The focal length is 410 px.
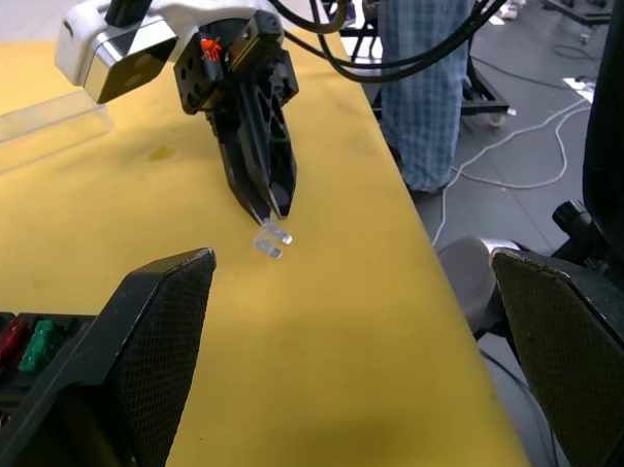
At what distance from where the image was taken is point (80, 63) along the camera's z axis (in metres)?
0.19

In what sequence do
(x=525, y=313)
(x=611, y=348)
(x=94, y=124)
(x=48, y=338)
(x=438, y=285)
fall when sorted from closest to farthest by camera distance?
(x=611, y=348), (x=525, y=313), (x=48, y=338), (x=438, y=285), (x=94, y=124)

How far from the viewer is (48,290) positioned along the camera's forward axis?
212mm

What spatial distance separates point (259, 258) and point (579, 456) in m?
0.17

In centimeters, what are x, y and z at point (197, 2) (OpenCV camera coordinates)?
(-5.9, -11.8, 20.6)

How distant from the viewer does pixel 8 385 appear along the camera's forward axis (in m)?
0.15

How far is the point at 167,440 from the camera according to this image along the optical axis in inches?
2.89

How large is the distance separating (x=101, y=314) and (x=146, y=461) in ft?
0.08

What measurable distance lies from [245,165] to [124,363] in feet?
0.60

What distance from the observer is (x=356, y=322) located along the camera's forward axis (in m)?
0.19

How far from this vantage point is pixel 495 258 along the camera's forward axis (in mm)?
100

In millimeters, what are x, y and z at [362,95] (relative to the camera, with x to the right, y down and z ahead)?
(46, -125, 368)

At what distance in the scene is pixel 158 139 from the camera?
0.32 m

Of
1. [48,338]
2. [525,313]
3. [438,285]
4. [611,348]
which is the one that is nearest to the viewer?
[611,348]

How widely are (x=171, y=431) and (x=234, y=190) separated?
0.17 metres

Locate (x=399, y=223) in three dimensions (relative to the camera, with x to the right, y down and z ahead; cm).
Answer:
(5.3, -0.6, 24.7)

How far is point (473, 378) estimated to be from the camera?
17.4cm

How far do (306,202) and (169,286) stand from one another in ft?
0.62

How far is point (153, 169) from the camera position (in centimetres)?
28.8

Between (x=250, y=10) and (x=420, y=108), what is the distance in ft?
3.45

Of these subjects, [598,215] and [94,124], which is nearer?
[598,215]

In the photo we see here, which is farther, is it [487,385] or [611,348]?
[487,385]

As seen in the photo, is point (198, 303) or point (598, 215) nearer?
point (198, 303)
